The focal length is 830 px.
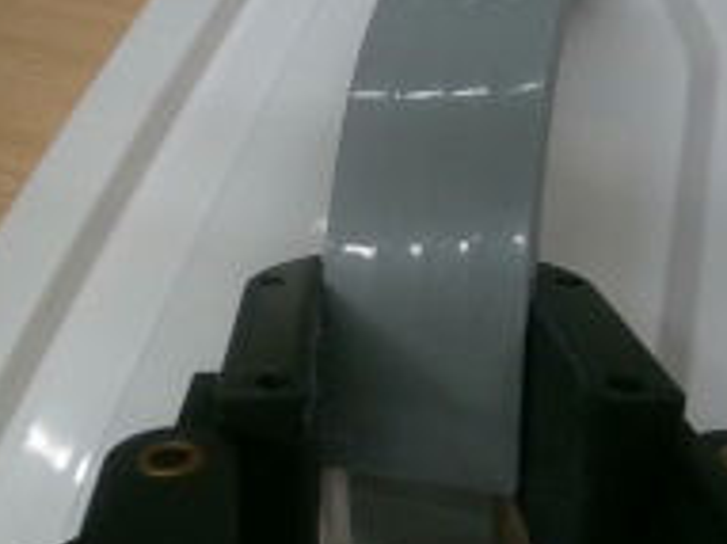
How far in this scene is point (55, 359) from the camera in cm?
15.9

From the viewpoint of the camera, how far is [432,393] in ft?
0.28

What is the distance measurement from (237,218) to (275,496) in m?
0.10

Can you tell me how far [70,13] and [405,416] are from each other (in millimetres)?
163

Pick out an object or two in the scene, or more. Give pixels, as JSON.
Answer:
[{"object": "handle", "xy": [458, 161]}]

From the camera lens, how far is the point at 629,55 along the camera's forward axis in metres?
0.17

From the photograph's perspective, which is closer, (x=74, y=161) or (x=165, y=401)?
(x=165, y=401)

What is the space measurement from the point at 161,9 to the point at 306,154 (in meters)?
0.06

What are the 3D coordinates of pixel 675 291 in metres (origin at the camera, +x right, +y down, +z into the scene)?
(0.044, 0.003, 0.120)

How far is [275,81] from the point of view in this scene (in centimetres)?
18.5

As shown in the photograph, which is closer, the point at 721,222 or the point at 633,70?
the point at 721,222

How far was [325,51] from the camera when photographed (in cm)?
18.8

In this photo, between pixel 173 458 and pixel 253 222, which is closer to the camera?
pixel 173 458

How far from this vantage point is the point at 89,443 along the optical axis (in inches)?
5.92

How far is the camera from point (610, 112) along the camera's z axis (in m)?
0.16

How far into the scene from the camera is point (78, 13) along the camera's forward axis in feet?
0.67

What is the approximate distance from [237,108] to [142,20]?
0.128 ft

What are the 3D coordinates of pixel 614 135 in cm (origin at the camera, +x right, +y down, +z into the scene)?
(4.5, -2.5, 15.3)
